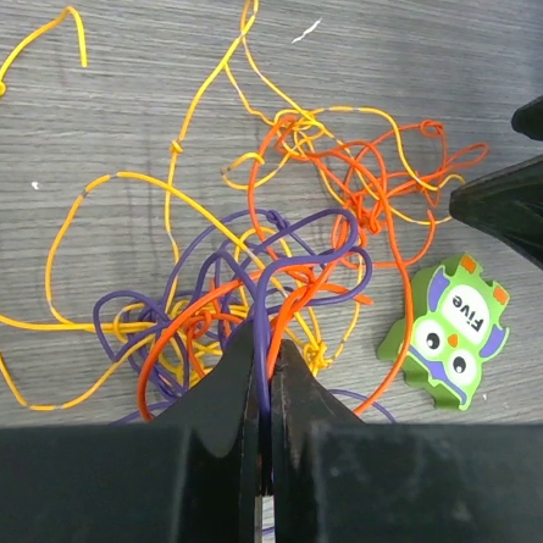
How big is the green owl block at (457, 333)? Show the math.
Physical size: about 7.6 cm
Edge pixels: (450, 407), (465, 255)
Size in pixels = sqrt((465 - 450)^2 + (407 - 255)^2) = 153 px
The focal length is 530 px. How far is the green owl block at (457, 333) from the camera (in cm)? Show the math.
Distance = focal length * physical size / size in pixels = 530 * 7.6 / 153 = 26.3 cm
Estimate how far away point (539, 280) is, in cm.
31.2
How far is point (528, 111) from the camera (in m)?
0.28
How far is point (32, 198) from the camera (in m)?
0.21
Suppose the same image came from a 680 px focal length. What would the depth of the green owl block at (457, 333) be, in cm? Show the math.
Distance = focal length * physical size / size in pixels = 680 * 7.6 / 153 = 33.8 cm
